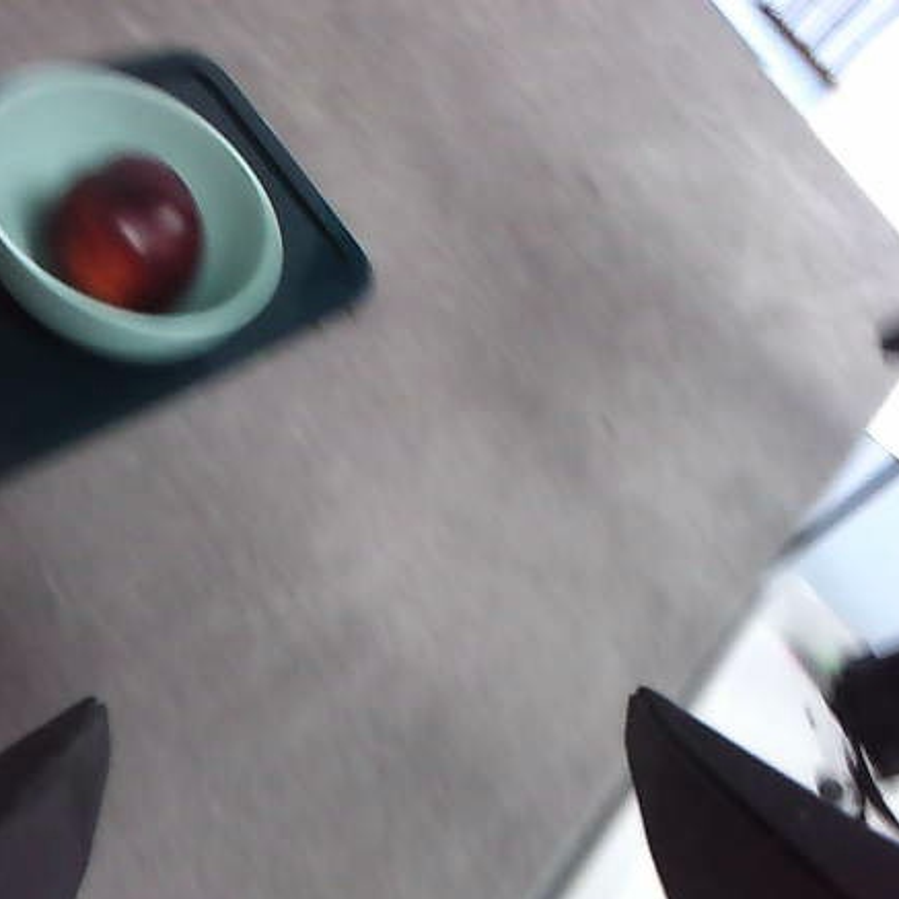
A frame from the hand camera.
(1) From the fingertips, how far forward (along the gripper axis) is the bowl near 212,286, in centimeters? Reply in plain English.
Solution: The approach depth from the fingertips to the bowl near 212,286 is about 31.2 cm.
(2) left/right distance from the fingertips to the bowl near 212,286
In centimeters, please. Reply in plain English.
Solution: Measured left/right from the fingertips, the bowl near 212,286 sits 7.1 cm left.
